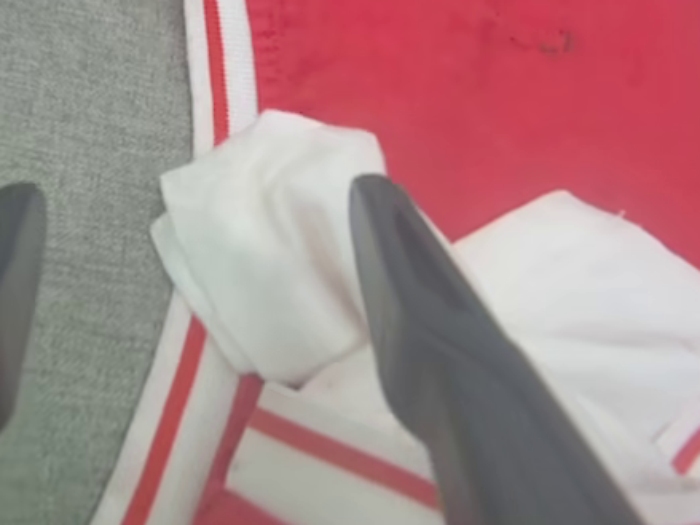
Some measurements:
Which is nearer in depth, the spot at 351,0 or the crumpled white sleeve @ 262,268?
the crumpled white sleeve @ 262,268

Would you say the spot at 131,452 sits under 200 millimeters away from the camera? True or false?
true

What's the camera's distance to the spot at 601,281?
approximately 180 millimeters

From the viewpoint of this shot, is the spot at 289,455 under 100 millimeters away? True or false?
false

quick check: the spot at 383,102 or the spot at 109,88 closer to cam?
the spot at 109,88

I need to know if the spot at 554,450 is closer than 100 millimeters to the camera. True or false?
true

